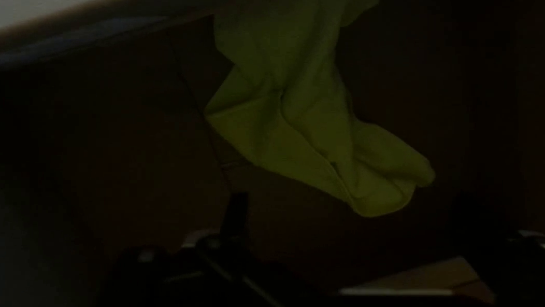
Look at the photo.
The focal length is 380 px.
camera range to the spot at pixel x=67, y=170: 408 mm
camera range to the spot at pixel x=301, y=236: 464 mm
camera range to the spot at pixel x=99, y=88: 377 mm
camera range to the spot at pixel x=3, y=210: 323 mm
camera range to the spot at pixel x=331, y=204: 449 mm
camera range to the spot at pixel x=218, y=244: 115 mm
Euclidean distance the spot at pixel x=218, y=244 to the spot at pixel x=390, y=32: 325 mm
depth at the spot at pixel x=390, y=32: 373 mm
